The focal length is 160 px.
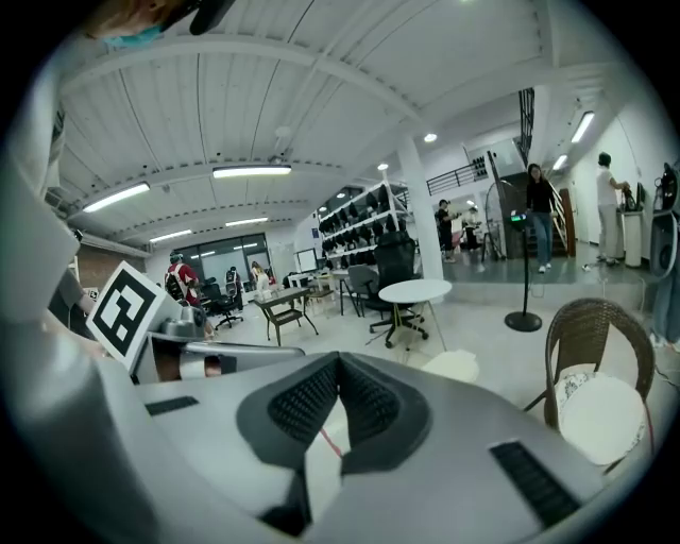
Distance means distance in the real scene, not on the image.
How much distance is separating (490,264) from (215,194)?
5739 millimetres

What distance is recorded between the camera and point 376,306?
1.508 m

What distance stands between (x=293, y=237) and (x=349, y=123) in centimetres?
394.5

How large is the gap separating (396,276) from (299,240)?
4084 millimetres

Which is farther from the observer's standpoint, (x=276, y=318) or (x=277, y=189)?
(x=277, y=189)

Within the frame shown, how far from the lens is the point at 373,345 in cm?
156.9

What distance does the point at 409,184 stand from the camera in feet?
6.951

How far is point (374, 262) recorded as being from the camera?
8.190ft

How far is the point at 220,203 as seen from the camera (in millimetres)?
3060

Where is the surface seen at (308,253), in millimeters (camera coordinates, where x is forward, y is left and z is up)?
(3038, 664, 375)

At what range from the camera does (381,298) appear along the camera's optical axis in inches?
39.82

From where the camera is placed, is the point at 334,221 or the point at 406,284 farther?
the point at 334,221

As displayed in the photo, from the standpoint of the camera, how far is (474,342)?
3.770 ft

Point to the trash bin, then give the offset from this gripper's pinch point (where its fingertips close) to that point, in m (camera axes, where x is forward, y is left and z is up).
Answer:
(456, 366), offset (0.473, -0.522, -0.371)

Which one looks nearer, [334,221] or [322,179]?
[334,221]

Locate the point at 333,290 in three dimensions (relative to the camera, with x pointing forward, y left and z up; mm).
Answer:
(2707, 169, -303)

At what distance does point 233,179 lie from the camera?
239.6 cm

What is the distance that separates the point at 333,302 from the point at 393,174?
696.3cm
